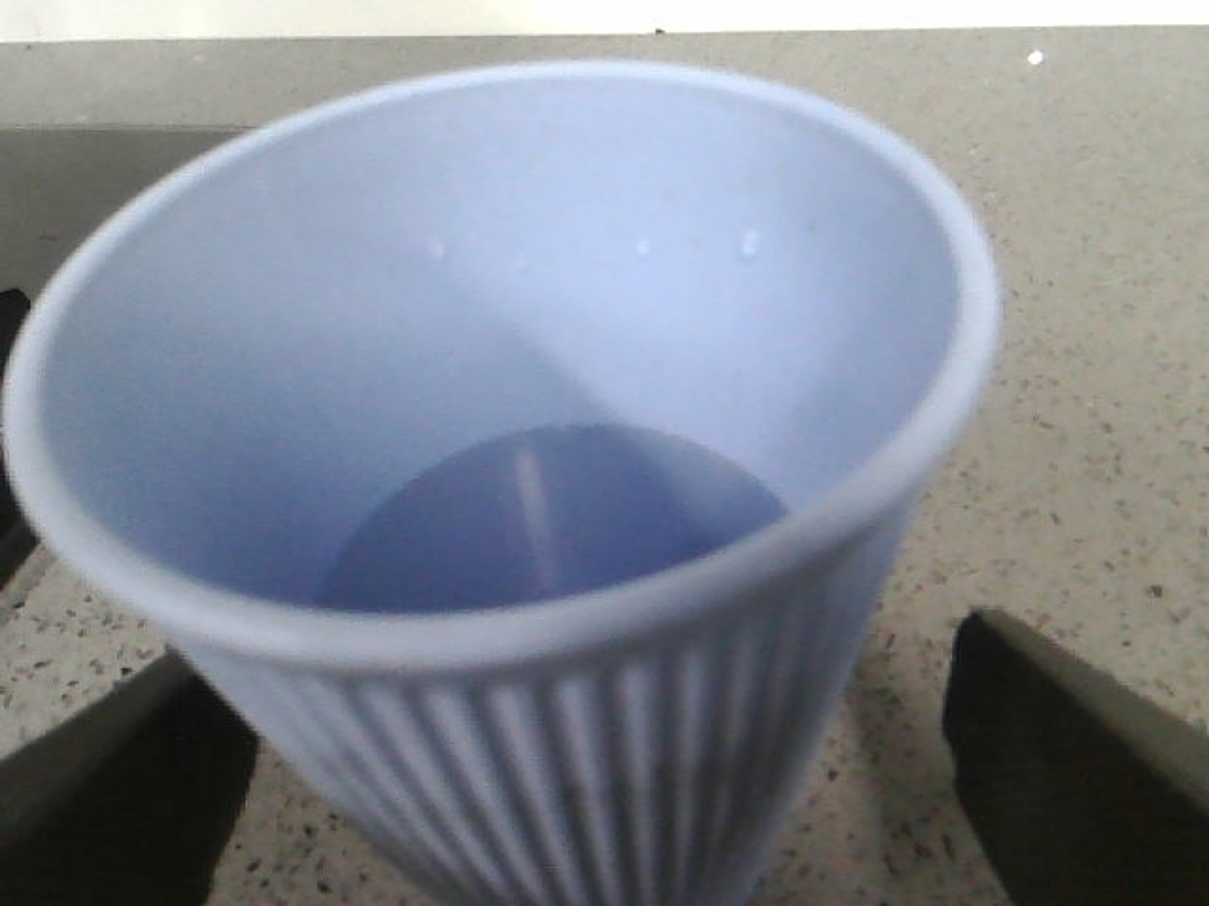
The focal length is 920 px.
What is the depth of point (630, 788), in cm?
7.1
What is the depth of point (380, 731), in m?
0.06
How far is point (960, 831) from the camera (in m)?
0.15
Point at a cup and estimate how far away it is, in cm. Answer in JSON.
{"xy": [425, 268], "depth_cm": 11.3}
